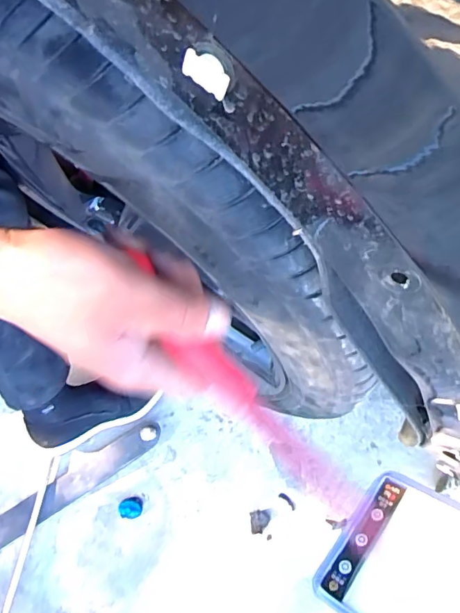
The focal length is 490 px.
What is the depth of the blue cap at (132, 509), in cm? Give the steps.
Opposite edges: (118, 507), (143, 507)
Real size ≈ 4.6 cm
Apparent size = 143 − 118 = 25 px
Depth = focal length × real size ÷ apparent size = 490 × 4.6 ÷ 25 = 90.2 cm
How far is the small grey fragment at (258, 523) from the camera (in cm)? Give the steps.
Opposite edges: (260, 509), (260, 534)
Real size ≈ 4.5 cm
Apparent size = 534 − 509 = 25 px
Depth = focal length × real size ÷ apparent size = 490 × 4.5 ÷ 25 = 88.2 cm
